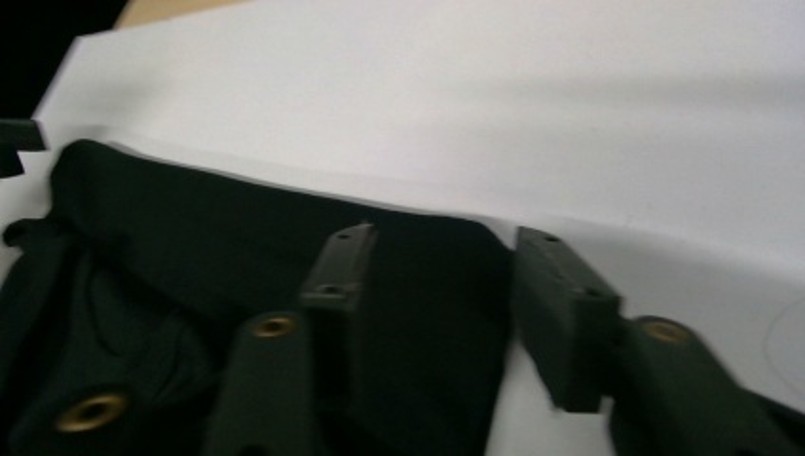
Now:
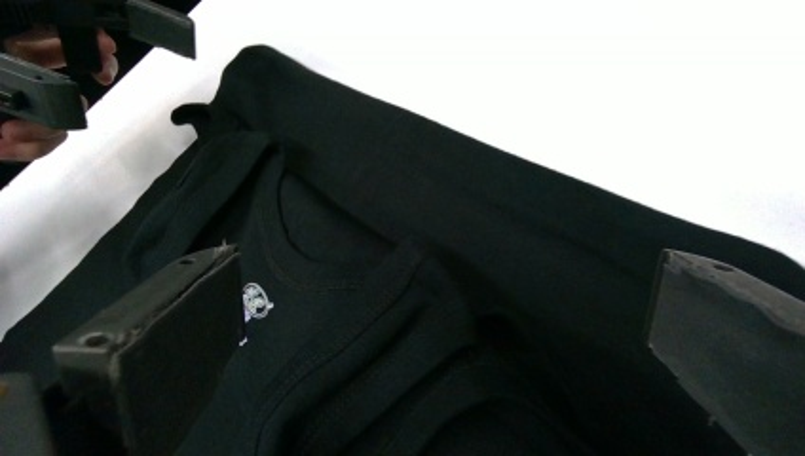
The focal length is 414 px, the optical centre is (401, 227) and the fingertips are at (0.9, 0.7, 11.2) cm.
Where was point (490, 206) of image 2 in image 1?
[262, 247]
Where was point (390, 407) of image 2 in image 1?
out of view
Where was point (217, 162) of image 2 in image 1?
[21, 281]
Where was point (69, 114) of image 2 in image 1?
out of view
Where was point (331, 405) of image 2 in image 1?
out of view
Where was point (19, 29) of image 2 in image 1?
out of view
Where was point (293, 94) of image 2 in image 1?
[110, 182]
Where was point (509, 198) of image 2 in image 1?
[276, 234]
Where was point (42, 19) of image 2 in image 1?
out of view
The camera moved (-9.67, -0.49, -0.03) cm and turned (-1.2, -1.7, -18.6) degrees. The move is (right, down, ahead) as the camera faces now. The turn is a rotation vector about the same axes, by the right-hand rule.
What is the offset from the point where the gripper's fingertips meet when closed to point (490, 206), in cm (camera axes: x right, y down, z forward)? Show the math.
Same point in image 1: (262, 247)
Lens distortion: small
With the camera's turn undone = (262, 247) rotated by (1.2, 1.7, 18.6) degrees = (278, 195)
Parallax in x = 278 − 490 = -212 px
Pixels from centre = 278 − 401 = -123 px
Depth = (focal length × move right − pixels from centre × move ahead) / parallax = (414 × (-9.67) − (-123) × (-0.03)) / (-212) = (-4003.38 − 3.69) / (-212) = -4007.07 / (-212) = 18.9 cm
Right of the camera = (x − centre x) × depth / focal length = (490 − 401) × 18.9 / 414 = 4.1 cm
Down from the camera = (y − centre y) × depth / focal length = (206 − 227) × 18.9 / 414 = -1.0 cm
Offset = (right, down, depth) − fingertips = (4.1, -1.0, 18.9) − (0.9, 0.7, 11.2) = (3.2, -1.7, 7.7) cm
Would the fingertips close on that exact spot? no
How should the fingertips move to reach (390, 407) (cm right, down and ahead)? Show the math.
Same point in image 1: out of view, so can't triangulate
Estimated depth ≈ 16.0 cm
Right of the camera = (x − centre x) × depth / focal length = (390 − 401) × 16.0 / 414 = -0.4 cm
Down from the camera = (y − centre y) × depth / focal length = (407 − 227) × 16.0 / 414 = 7.0 cm
Offset = (right, down, depth) − fingertips = (-0.4, 7.0, 16.0) − (0.9, 0.7, 11.2) = (-1.3, 6.3, 4.8) cm
Would the fingertips close on that exact spot? no
